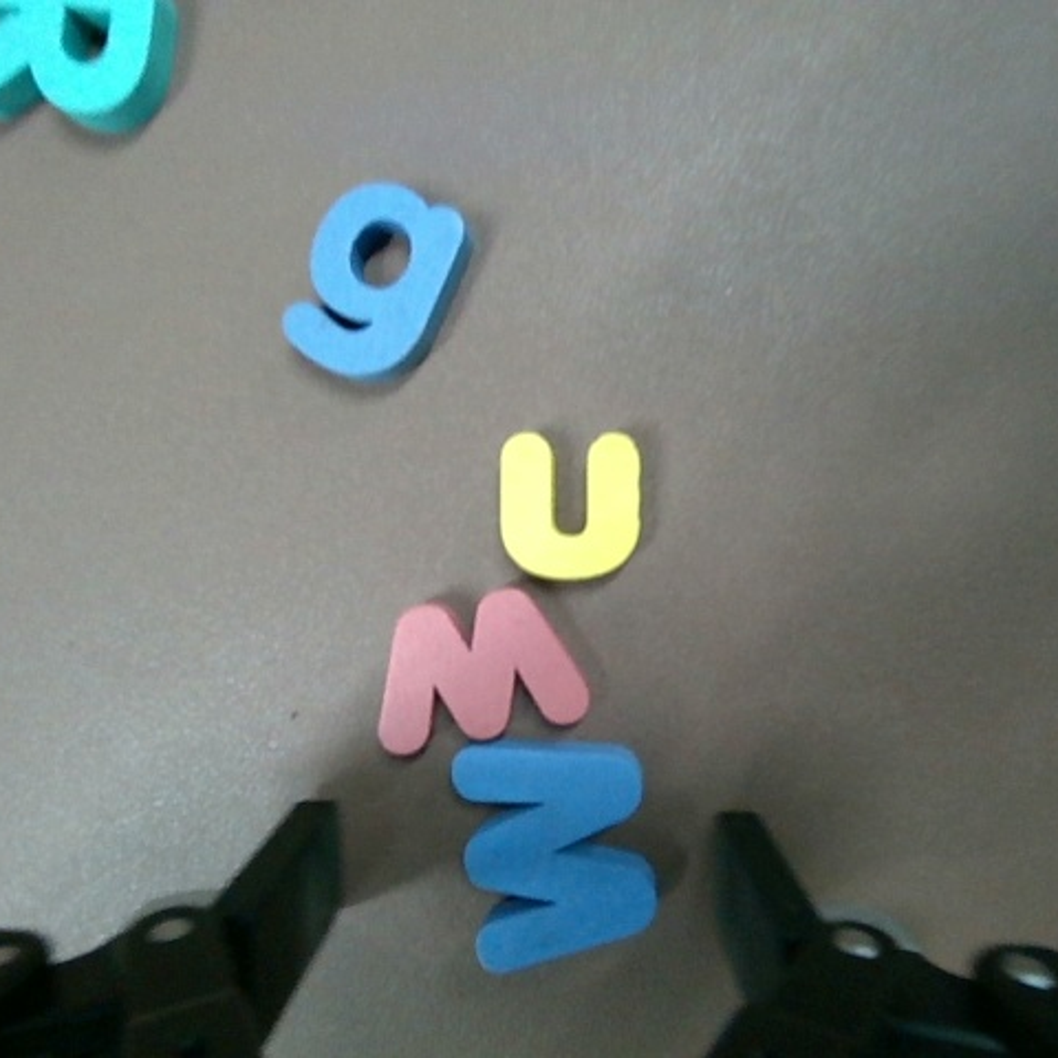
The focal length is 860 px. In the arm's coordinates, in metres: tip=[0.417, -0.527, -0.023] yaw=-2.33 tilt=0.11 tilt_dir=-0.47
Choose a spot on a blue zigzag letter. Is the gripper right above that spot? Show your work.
Blue zigzag letter: pixel (558, 856)
Spot straight below the gripper: (528, 861)
Offset right in the picture ≈ 0.007 m
Offset up in the picture ≈ 0.008 m
Picture right, in the arm's axes = (cos(yaw), sin(yaw)) = (cos(-2.33), sin(-2.33)) = (-0.688, -0.725)
Picture up, in the arm's axes = (-sin(yaw), cos(yaw)) = (0.725, -0.688)
Move = offset right × picture right + offset up × picture up = 0.007 × (-0.688, -0.725) + 0.008 × (0.725, -0.688) = (0.001, -0.011) m
Target = tip + move = (0.417, -0.527) + (0.001, -0.011) = (0.418, -0.538) m
Length of the move = √(0.001² + (-0.011)²) = 0.011 m
Lined up (within 0.02 m)? 0.011 < 0.02, so yes
